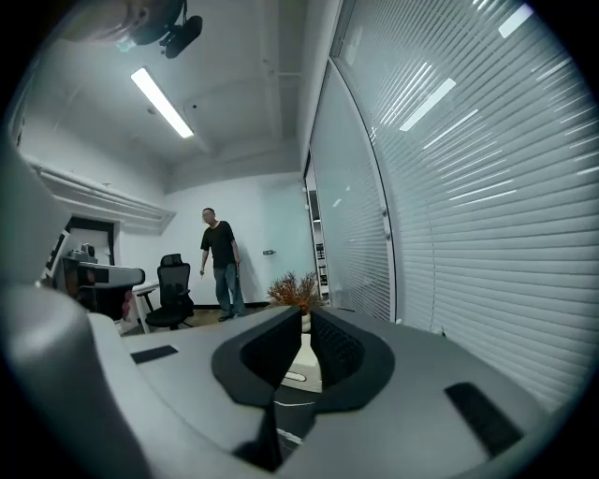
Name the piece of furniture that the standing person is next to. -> A black office chair
How far back from the lens is the spot at 310,360 (cm)? -> Close to 27 centimeters.
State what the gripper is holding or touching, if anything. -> A white object is between the dark jaws, but it is unclear whether they are gripping it.
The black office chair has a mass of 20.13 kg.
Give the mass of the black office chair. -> The black office chair has a mass of 20.13 kg.
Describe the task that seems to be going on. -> The gripper seems to be picking up or handling a white object in an office while a person stands in the background.
